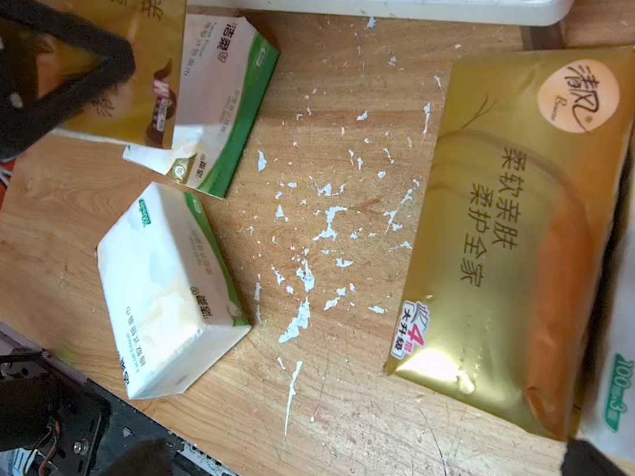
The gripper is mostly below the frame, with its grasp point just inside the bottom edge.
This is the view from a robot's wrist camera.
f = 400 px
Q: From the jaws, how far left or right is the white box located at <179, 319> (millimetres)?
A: 137 mm left
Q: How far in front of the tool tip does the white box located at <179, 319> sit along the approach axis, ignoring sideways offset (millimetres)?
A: 164 mm
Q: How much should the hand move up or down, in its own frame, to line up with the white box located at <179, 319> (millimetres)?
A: 85 mm down
